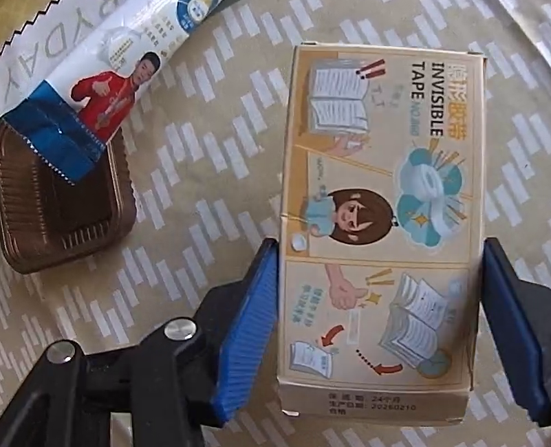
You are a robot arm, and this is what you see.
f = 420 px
the depth at the spot at (420, 225)?
(A) 10.8 centimetres
(B) 5.2 centimetres
(A)
Quick one: depth of the spot at (526, 216)?
(A) 13.9 centimetres
(B) 30.2 centimetres
(C) 143.1 centimetres
(D) 65.7 centimetres
(A)
Check the photo: how much farther is the spot at (212, 4) than the spot at (363, 72)?
(A) 0.7 centimetres
(B) 1.4 centimetres
(C) 2.9 centimetres
(C)
Could you check which is nearer to the camera, the spot at (523, 338) or the spot at (288, 236)?
(A) the spot at (288, 236)
(B) the spot at (523, 338)
(B)
